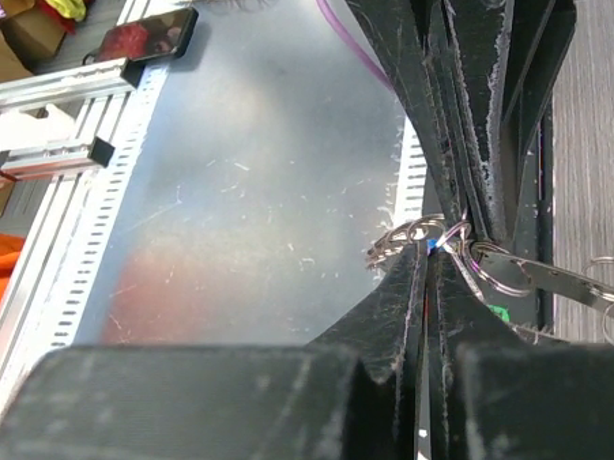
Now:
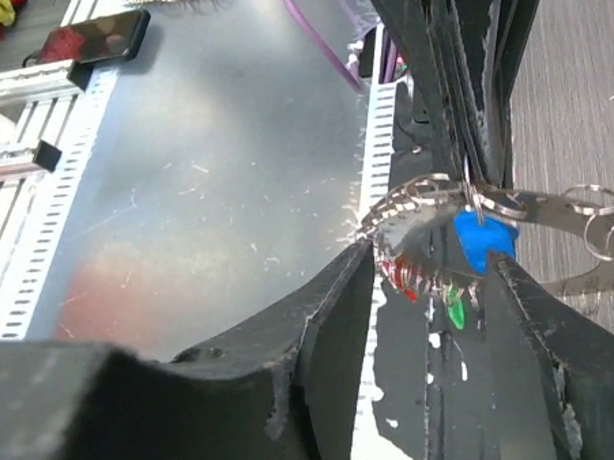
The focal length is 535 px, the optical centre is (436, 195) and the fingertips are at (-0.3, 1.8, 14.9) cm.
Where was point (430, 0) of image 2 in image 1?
[429, 28]
